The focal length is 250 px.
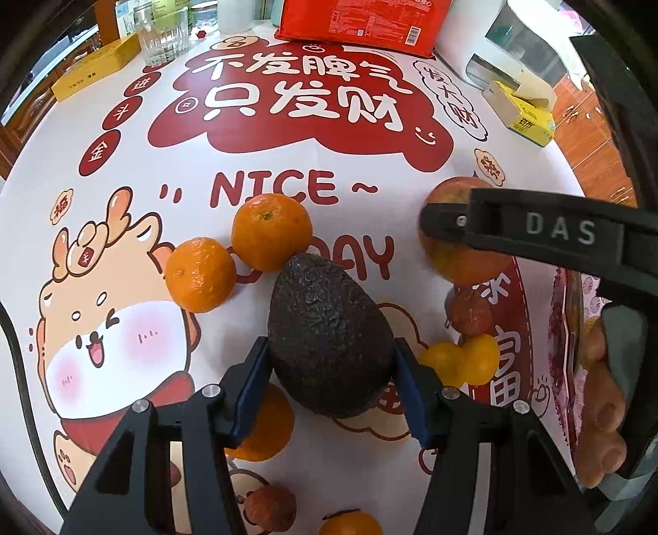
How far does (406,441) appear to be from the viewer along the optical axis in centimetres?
13.8

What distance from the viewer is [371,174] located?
0.19m

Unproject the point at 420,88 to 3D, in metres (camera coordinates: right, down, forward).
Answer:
(0.131, -0.268, 0.263)

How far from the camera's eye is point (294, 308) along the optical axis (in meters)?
0.10

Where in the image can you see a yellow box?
(95,74)

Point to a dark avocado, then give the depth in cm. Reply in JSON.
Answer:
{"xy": [329, 333], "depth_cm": 9.4}

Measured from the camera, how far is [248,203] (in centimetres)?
13.3

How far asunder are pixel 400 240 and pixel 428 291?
4.2cm

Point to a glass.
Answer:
(164, 35)

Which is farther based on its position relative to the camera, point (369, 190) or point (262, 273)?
point (369, 190)

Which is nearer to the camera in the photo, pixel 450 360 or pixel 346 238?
pixel 450 360

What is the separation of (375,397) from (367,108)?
0.26 m

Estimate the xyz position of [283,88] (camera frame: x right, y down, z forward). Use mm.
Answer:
(-47, -202, 210)

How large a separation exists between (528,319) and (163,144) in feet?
1.24

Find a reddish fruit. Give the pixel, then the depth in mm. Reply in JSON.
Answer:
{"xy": [469, 312], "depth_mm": 149}

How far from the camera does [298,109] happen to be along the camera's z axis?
0.20 meters

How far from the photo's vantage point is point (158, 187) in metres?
0.15

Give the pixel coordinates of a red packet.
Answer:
[357,20]

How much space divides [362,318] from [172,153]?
0.20m

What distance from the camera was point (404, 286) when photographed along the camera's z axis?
16.8cm

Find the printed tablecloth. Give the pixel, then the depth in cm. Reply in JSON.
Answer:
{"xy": [287, 164], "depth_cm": 18.0}

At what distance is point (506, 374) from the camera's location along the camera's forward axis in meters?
0.17

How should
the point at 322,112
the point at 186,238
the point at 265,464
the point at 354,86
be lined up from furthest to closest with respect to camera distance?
the point at 354,86
the point at 322,112
the point at 186,238
the point at 265,464
